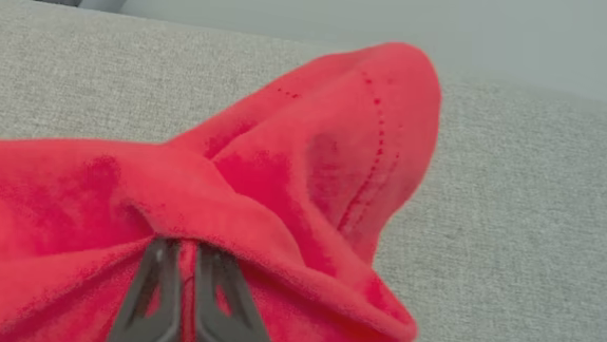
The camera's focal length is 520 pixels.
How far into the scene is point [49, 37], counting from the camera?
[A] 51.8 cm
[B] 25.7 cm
[B]
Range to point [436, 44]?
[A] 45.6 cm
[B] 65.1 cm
[B]
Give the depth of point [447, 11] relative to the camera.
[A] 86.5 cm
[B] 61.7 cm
[B]
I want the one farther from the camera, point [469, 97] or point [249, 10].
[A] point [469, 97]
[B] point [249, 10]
[B]
